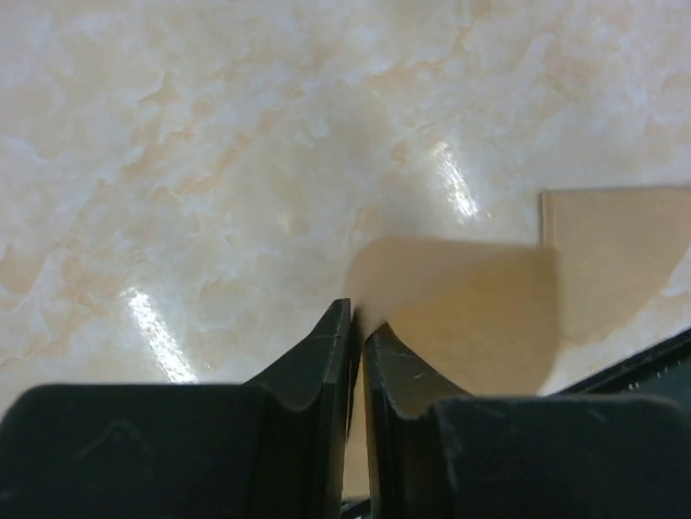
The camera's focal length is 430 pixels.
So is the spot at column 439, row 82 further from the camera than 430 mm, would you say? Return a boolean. False
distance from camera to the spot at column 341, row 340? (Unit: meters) 0.107 m
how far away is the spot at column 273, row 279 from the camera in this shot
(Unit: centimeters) 28.7 cm
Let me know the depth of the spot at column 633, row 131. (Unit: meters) 0.293 m
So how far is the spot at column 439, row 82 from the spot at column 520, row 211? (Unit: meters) 0.104 m
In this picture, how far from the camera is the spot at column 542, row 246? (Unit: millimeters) 297 mm
